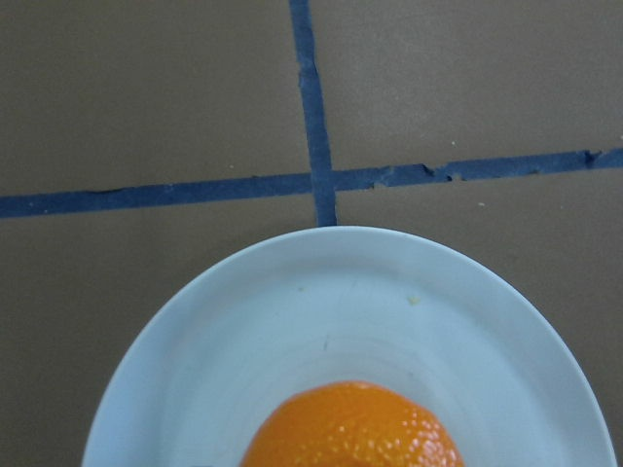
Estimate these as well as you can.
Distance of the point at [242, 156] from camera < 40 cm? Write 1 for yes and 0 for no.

1

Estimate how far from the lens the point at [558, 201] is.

I'd say 20.5 cm.

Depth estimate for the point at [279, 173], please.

It's 20.3 cm away.

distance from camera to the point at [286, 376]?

Its depth is about 17.9 cm.

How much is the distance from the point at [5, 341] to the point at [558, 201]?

It's about 24.4 cm.

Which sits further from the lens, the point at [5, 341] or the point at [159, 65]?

The point at [159, 65] is further.

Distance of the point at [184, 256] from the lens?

The depth is 19.3 cm.

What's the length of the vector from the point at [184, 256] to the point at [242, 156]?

5.2 cm or so.

